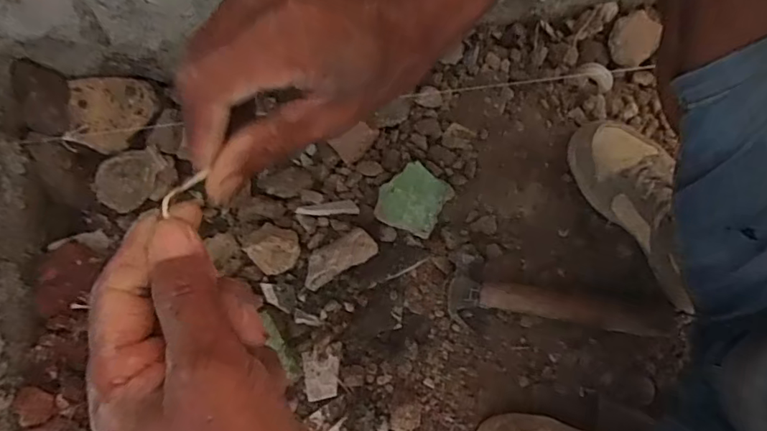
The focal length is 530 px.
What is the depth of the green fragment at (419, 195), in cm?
64.8
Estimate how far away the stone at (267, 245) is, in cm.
62.2
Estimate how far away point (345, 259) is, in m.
0.605
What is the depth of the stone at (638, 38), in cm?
69.4
